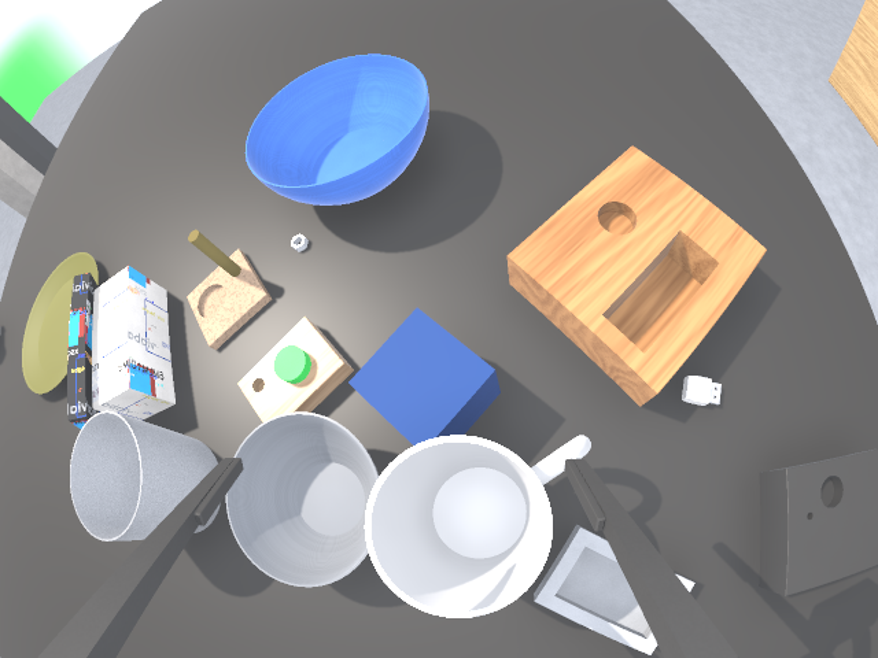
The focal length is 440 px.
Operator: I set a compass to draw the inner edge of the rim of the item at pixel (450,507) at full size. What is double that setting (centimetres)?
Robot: 7 centimetres.
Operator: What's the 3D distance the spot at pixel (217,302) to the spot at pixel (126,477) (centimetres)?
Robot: 17 centimetres.
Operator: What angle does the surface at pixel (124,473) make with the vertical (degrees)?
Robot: 3 deg.
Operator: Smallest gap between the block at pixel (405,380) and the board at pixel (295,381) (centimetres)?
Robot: 3 centimetres.
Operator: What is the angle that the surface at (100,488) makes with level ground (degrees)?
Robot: 88 deg.
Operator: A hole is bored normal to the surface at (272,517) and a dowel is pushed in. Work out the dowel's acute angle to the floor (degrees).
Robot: 33 deg.
